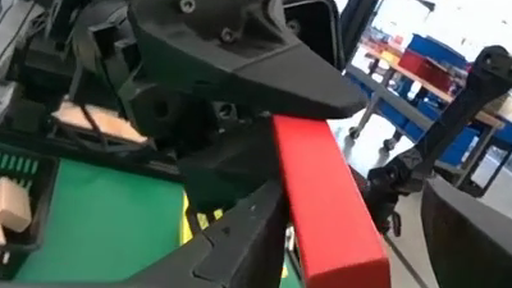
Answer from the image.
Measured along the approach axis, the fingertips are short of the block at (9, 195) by 264 millimetres.
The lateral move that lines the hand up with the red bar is 5 millimetres left.
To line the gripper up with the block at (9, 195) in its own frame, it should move 312 millimetres left and 141 millimetres down.
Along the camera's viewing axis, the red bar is 69 millimetres out.
